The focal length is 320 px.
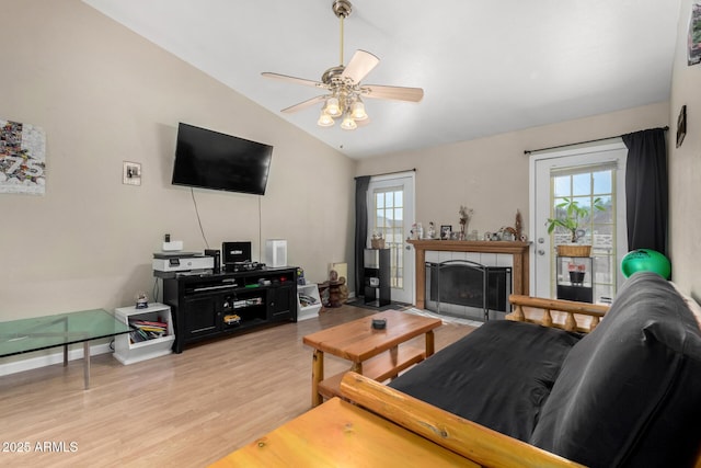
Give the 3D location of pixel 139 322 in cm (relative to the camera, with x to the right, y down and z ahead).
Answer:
(-201, 85, 308)

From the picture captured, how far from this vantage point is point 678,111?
2234 mm

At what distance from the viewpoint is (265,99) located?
4102mm

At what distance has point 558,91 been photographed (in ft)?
10.4

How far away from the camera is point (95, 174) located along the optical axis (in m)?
3.07

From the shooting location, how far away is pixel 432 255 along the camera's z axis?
15.3 feet

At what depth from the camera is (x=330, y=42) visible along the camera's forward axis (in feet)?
9.60

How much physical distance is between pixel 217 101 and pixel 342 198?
7.93 feet

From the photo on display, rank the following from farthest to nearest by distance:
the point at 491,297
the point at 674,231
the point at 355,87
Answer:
the point at 491,297 > the point at 674,231 > the point at 355,87

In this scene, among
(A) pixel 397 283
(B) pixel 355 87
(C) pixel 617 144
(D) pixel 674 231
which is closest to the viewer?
(B) pixel 355 87

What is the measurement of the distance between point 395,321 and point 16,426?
245cm

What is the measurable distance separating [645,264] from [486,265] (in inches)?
64.1

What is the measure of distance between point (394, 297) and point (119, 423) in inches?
154

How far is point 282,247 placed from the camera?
4137 mm

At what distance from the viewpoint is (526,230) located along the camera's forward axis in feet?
12.9

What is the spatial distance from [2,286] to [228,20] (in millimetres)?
2915

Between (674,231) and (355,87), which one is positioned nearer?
(355,87)

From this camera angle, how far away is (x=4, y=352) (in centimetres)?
210

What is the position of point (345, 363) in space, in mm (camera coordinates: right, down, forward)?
(-44, 1153, 2887)

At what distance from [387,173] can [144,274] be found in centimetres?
366

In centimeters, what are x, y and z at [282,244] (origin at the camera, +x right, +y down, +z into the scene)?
(-87, 14, 413)

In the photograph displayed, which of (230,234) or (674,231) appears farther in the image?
(230,234)

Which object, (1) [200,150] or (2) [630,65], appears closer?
(2) [630,65]
